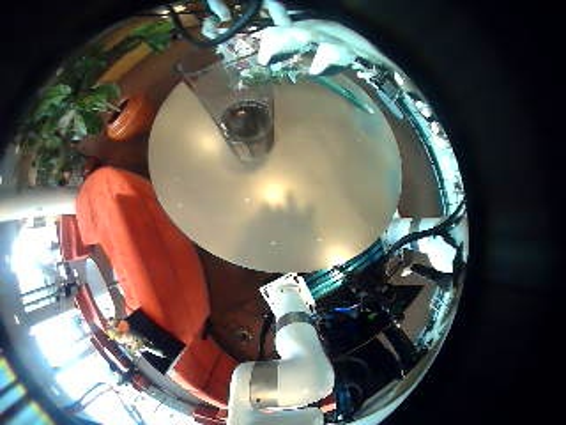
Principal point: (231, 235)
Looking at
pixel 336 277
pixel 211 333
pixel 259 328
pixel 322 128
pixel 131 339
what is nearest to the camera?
pixel 322 128

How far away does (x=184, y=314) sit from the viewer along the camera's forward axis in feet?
2.59

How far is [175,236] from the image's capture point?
0.99 metres

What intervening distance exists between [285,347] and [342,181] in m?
0.40

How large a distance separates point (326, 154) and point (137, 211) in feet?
3.31

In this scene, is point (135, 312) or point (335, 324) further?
point (135, 312)

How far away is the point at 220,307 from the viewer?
115.2cm

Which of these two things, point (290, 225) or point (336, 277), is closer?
point (290, 225)

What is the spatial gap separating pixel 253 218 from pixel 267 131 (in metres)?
0.20

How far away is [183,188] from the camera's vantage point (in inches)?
14.20

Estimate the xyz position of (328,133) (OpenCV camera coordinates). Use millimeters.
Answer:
(259, -274, 243)

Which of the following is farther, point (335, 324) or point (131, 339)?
point (131, 339)

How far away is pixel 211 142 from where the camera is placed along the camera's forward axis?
324 mm

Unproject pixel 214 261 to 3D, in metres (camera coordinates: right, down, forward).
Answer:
(-0.139, 0.216, 1.102)

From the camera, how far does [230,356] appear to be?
1.21m

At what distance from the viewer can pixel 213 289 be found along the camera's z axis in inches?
44.97

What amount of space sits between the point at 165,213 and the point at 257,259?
96.3 centimetres

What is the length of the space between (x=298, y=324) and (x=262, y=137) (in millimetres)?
385

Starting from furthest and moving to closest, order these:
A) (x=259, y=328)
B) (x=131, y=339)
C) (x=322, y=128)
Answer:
1. (x=259, y=328)
2. (x=131, y=339)
3. (x=322, y=128)

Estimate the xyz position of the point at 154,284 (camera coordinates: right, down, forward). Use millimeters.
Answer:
(-428, 272, 651)

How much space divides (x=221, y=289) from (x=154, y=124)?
1198 millimetres

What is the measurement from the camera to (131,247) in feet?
2.07

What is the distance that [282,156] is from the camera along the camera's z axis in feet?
0.94
